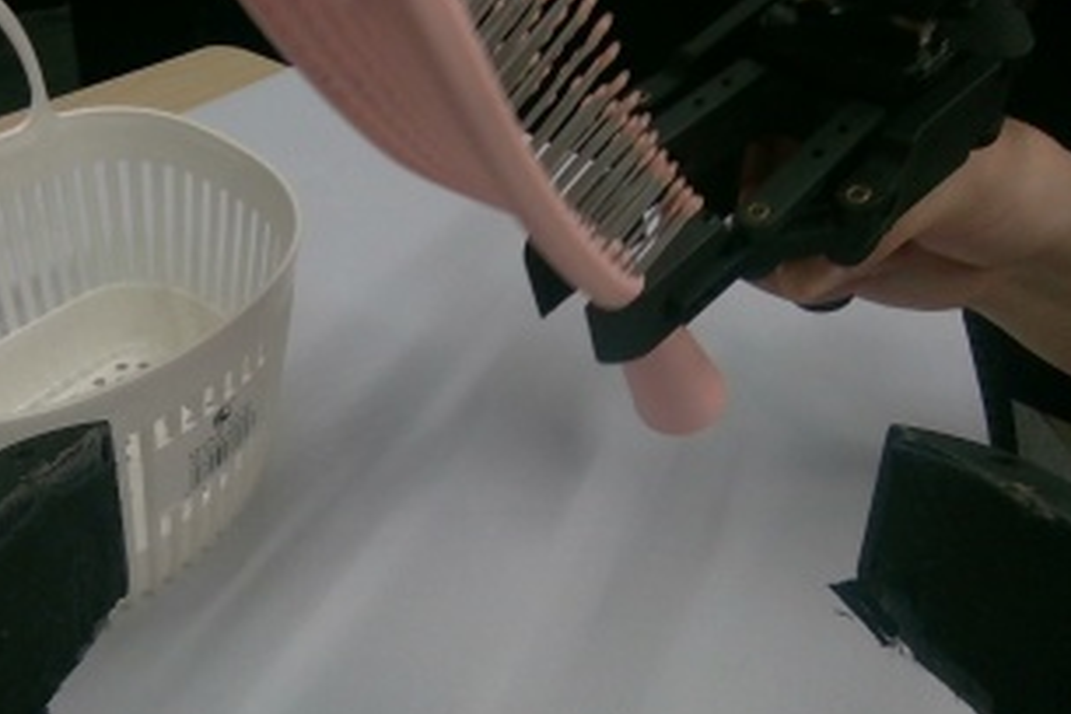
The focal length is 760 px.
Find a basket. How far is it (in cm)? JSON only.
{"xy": [33, 285], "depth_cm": 26.8}
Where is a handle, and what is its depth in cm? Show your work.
Pixel: (677, 390)
Edges: (642, 411), (712, 365)
Span in the image = sqrt((712 - 642)^2 + (411 - 365)^2) = 84 px
Physical span: about 2.6 cm
Distance from the camera = focal length * physical span / span in the image = 760 * 2.6 / 84 = 23.5 cm
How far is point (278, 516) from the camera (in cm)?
27.8
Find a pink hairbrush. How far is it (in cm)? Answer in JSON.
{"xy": [463, 64], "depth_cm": 9.2}
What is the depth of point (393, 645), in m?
0.250
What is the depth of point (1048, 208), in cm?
22.2
